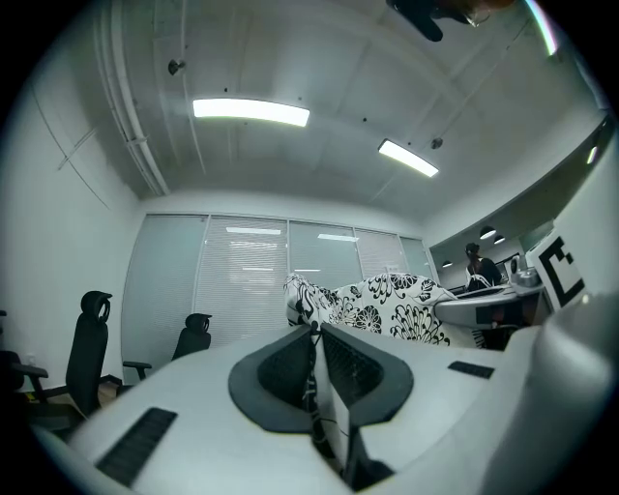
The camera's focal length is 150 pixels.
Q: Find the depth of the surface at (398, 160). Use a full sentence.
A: The surface at (398, 160) is at a depth of 64.0in.
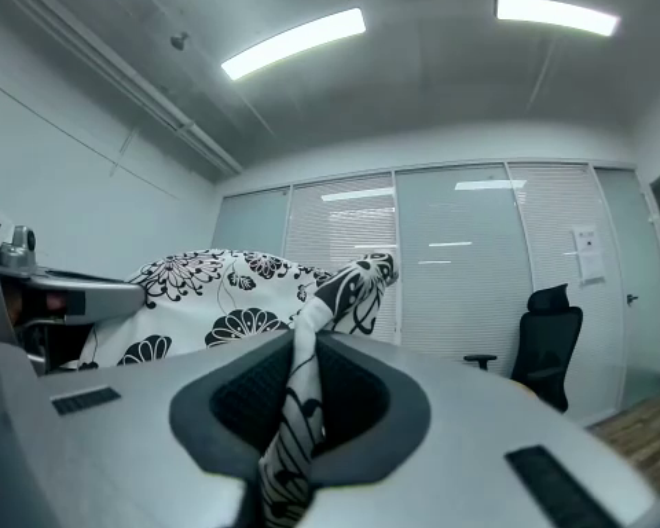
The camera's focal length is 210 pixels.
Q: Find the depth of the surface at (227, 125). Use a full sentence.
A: The surface at (227, 125) is at a depth of 91.3in.
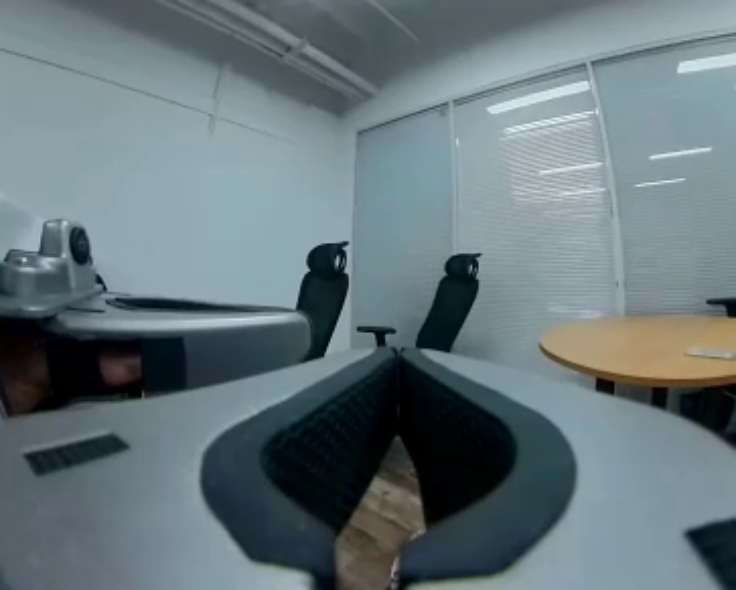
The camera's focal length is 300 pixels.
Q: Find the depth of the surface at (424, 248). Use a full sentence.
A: The surface at (424, 248) is at a depth of 92.3in.
